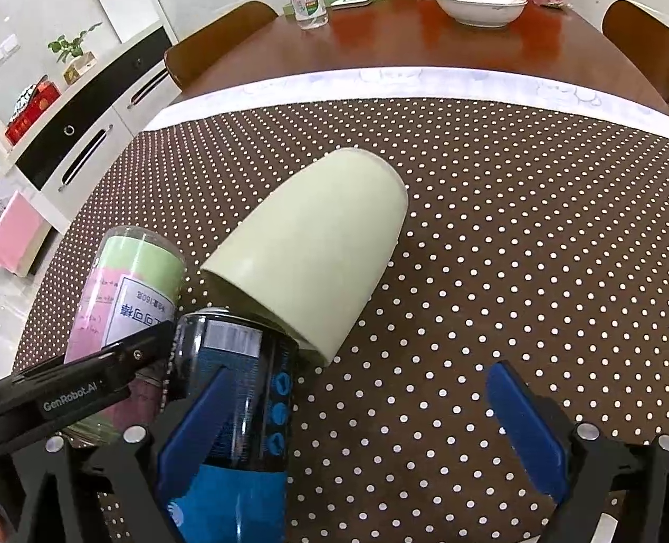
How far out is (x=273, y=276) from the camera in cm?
12.4

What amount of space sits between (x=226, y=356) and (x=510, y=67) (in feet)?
1.369

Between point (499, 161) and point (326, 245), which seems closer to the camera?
point (326, 245)

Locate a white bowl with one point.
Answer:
(481, 6)

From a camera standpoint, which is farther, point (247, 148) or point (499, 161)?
point (247, 148)

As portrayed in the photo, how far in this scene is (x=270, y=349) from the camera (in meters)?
0.135

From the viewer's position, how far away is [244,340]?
0.130 metres

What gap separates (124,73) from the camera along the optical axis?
0.906 meters

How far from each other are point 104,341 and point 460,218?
8.85 inches

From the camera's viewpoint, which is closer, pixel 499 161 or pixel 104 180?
pixel 499 161

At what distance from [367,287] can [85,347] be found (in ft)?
0.511

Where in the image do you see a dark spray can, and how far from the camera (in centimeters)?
[238,425], 11.4 centimeters

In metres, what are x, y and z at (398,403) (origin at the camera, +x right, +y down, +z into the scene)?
(0.032, 0.067, 0.153)

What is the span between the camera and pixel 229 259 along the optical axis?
129mm

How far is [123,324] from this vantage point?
0.475 feet

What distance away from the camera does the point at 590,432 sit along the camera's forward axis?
0.185 feet

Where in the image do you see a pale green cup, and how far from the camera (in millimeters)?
[312, 251], 133 millimeters

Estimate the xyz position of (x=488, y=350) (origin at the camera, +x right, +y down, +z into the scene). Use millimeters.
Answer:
(80, 42, 153)

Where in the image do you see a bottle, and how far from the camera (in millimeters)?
(309, 6), 494 millimeters

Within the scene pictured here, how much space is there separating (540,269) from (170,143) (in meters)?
0.447

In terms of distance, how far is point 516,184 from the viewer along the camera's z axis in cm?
20.1
